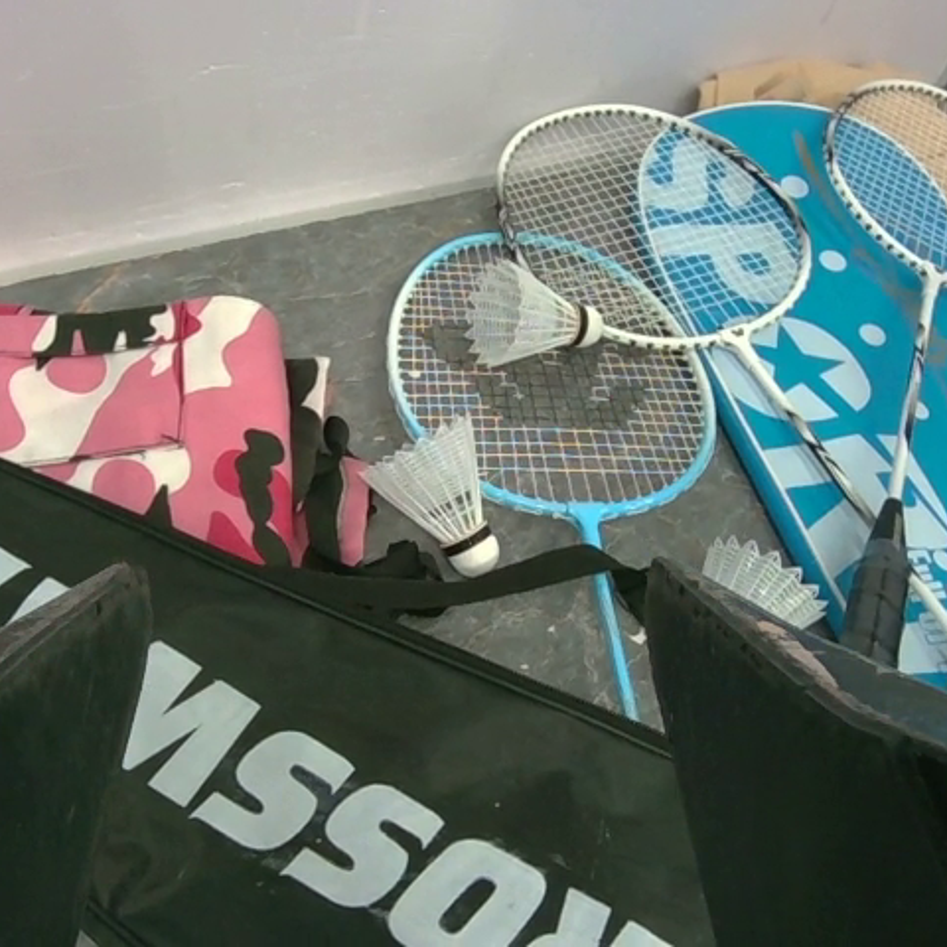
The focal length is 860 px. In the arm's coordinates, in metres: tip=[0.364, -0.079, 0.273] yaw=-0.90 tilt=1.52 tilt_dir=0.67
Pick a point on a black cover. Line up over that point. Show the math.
Black cover: pixel (348, 764)
Spot straight below the gripper: (353, 871)
Gap right in the picture: about -0.003 m
Gap up in the picture: about 0.039 m
Picture right, in the arm's axes = (cos(yaw), sin(yaw)) = (cos(-0.90), sin(-0.90)) = (0.622, -0.783)
Picture up, in the arm's axes = (-sin(yaw), cos(yaw)) = (0.783, 0.622)
Move = gap right * picture right + gap up * picture up = -0.003 * (0.622, -0.783) + 0.039 * (0.783, 0.622) = (0.029, 0.027) m
New position = tip + move = (0.364, -0.079) + (0.029, 0.027) = (0.393, -0.052) m
Distance to move = sqrt(0.029^2 + 0.027^2) = 0.040 m
Lined up already (within 0.02 m)? 0.040 >= 0.02, so no
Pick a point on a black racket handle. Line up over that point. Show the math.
Black racket handle: pixel (876, 600)
Spot straight below the gripper: (353, 871)
Gap right in the picture: about 0.245 m
Gap up in the picture: about 0.119 m
Picture right, in the arm's axes = (cos(yaw), sin(yaw)) = (cos(-0.90), sin(-0.90)) = (0.622, -0.783)
Picture up, in the arm's axes = (-sin(yaw), cos(yaw)) = (0.783, 0.622)
Move = gap right * picture right + gap up * picture up = 0.245 * (0.622, -0.783) + 0.119 * (0.783, 0.622) = (0.246, -0.118) m
New position = tip + move = (0.364, -0.079) + (0.246, -0.118) = (0.610, -0.197) m
Distance to move = sqrt(0.246^2 + (-0.118)^2) = 0.273 m
Lined up already (within 0.02 m)? 0.273 >= 0.02, so no
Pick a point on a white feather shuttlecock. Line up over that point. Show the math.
White feather shuttlecock: pixel (756, 567)
Spot straight below the gripper: (353, 871)
Gap right in the picture: about 0.189 m
Gap up in the picture: about 0.135 m
Picture right, in the arm's axes = (cos(yaw), sin(yaw)) = (cos(-0.90), sin(-0.90)) = (0.622, -0.783)
Picture up, in the arm's axes = (-sin(yaw), cos(yaw)) = (0.783, 0.622)
Move = gap right * picture right + gap up * picture up = 0.189 * (0.622, -0.783) + 0.135 * (0.783, 0.622) = (0.223, -0.064) m
New position = tip + move = (0.364, -0.079) + (0.223, -0.064) = (0.587, -0.143) m
Distance to move = sqrt(0.223^2 + (-0.064)^2) = 0.232 m
Lined up already (within 0.02 m)? 0.232 >= 0.02, so no
